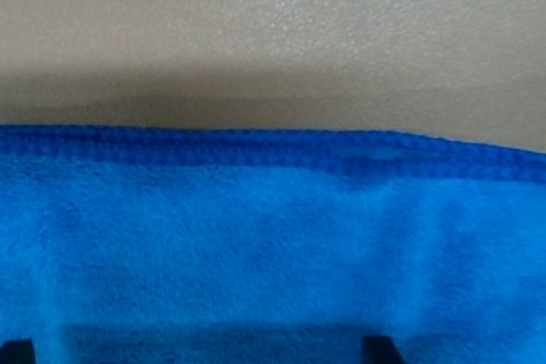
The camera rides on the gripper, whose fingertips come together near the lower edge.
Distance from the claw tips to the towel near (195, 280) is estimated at 26 mm.
